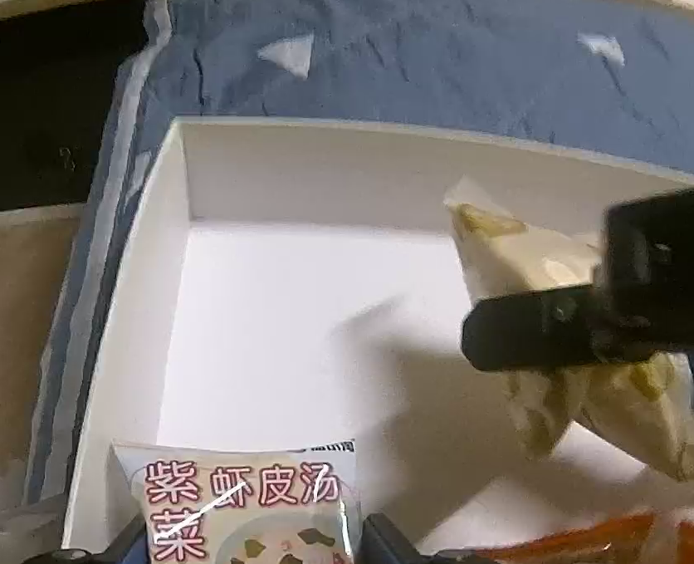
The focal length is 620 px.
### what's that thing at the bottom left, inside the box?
a packet of seaweed and dried shrimp soup

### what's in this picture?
A white open box on a blue cloth with a few packets in it, including one with red Chinese lettering, and black gripper parts in view.

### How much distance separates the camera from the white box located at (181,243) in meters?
It's roughly 0.231 metres from the lens.

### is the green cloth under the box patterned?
The cloth is blue, not green, and it has white triangle-like shapes on it.

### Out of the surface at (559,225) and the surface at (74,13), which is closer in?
Should be the surface at (559,225).

